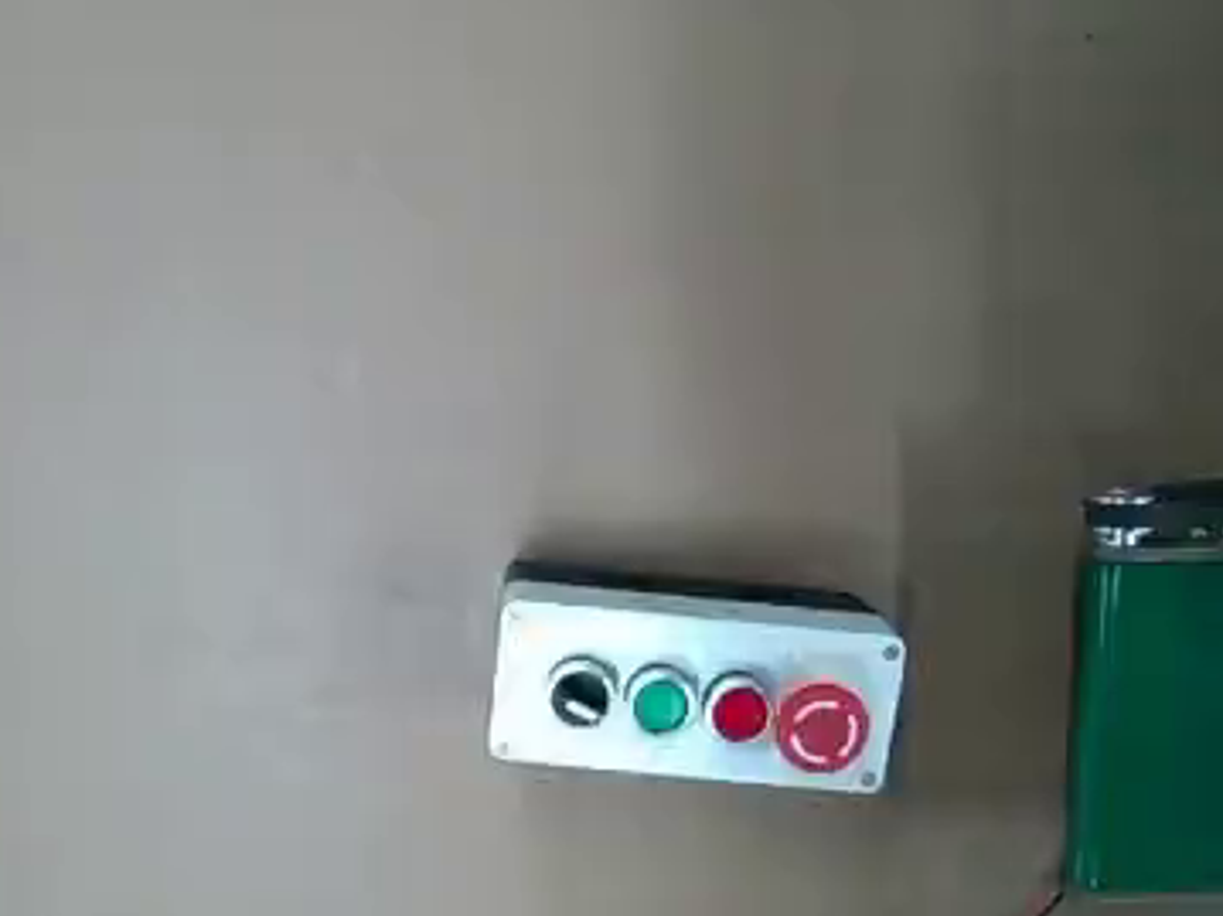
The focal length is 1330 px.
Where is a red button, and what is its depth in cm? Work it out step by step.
Pixel: (819, 716)
Endpoints: (778, 727), (867, 727)
Size in the image = 867 - 778 = 89 px
True size ≈ 3.6 cm
Distance from the camera = focal length × true size / size in the image = 1330 × 3.6 / 89 = 53.8 cm
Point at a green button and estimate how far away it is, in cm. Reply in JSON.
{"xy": [662, 706], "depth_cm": 54.7}
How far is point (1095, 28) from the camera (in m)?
0.560
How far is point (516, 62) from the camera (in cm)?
56.3
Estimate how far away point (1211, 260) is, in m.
0.583
